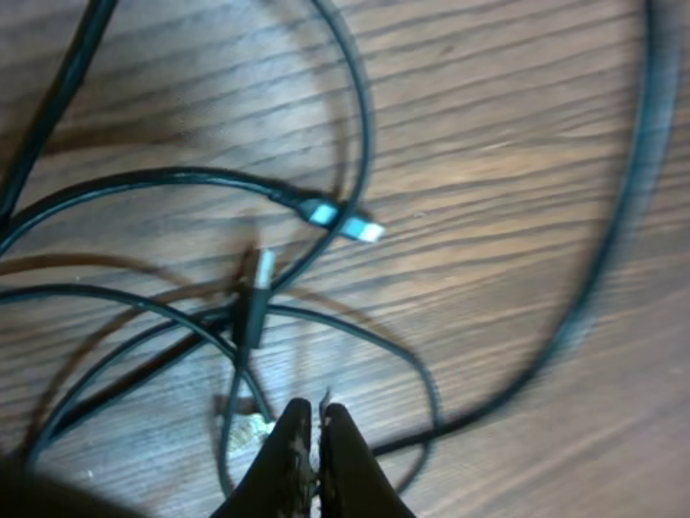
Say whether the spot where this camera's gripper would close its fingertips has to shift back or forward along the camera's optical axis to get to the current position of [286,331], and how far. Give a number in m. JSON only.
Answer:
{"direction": "forward", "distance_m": 0.074}

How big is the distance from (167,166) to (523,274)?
5.71 inches

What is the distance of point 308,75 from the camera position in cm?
14.1

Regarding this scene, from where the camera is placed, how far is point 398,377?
19.4 cm

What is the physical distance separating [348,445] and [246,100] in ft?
0.343

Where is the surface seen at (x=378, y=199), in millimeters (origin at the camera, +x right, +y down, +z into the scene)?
(12, -21, 163)

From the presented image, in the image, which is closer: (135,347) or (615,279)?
(135,347)

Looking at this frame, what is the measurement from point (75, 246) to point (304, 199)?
0.233ft

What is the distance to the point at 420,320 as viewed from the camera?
188mm

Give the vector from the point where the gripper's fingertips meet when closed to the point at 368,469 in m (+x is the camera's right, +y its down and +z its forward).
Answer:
(0.009, -0.004, -0.030)

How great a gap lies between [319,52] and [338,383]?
12.0 cm

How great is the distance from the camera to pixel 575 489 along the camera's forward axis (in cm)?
26.5

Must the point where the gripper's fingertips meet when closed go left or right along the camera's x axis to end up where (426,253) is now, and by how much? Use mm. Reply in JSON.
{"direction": "right", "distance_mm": 36}

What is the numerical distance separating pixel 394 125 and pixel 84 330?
12.0 centimetres

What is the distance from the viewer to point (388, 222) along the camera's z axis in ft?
0.550

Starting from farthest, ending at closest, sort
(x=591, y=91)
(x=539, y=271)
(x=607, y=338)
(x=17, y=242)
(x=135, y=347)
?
1. (x=607, y=338)
2. (x=539, y=271)
3. (x=591, y=91)
4. (x=135, y=347)
5. (x=17, y=242)

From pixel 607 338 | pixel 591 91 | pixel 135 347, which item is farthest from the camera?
pixel 607 338

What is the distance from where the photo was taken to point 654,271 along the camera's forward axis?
224mm

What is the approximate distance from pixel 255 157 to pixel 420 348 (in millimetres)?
102

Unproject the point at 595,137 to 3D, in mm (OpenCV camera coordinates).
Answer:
(98, -47, 186)

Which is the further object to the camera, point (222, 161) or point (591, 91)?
point (591, 91)

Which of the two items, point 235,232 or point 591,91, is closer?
point 235,232

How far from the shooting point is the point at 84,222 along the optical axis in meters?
0.134

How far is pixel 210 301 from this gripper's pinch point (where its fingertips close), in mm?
75

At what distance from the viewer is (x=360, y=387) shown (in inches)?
7.44

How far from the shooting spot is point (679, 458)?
29.0 cm

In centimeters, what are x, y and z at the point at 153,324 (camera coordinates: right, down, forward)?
(-6.3, 2.2, 15.1)
